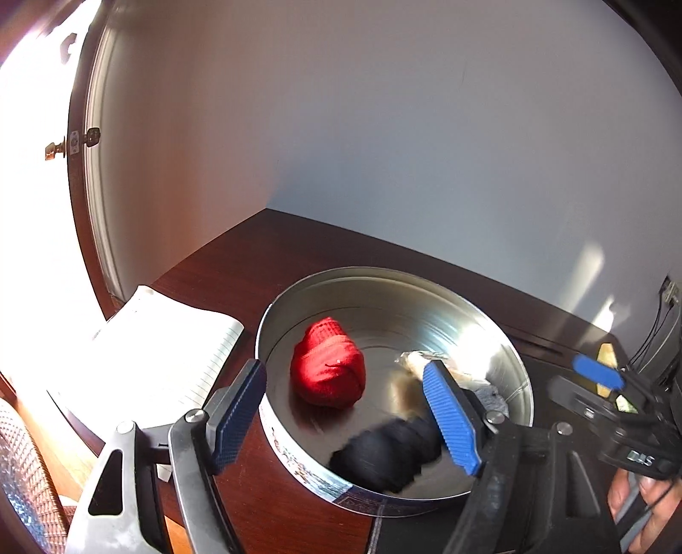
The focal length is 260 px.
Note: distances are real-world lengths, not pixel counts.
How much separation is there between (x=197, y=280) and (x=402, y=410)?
0.322 meters

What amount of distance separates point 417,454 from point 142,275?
3.899ft

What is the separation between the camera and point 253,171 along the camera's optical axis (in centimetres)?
56.1

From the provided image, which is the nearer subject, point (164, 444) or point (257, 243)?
point (164, 444)

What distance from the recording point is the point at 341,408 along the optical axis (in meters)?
0.222

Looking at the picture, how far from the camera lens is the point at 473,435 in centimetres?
6.3

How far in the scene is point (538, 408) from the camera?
25.8 cm

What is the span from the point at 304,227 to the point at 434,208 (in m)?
0.286

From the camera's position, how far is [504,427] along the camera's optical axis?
6.2 cm

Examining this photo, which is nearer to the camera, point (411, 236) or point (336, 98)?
point (336, 98)

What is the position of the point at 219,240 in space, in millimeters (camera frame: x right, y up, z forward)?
(-230, 96, 444)

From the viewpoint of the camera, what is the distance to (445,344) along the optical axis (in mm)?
311

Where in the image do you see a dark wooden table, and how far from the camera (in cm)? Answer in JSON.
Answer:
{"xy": [273, 252], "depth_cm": 44.6}

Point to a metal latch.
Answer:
(73,143)

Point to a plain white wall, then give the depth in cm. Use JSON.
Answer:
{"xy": [384, 128], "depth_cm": 45.1}

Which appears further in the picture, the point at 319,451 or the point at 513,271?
the point at 513,271

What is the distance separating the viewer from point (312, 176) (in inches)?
21.30

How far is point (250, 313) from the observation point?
0.314m

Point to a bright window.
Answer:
(30, 213)

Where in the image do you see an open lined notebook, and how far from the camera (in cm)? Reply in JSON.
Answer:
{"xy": [171, 354], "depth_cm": 22.8}

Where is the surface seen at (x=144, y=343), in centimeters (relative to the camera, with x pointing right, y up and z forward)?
(-22.2, -5.7, 22.8)

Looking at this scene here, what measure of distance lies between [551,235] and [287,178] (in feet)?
2.103
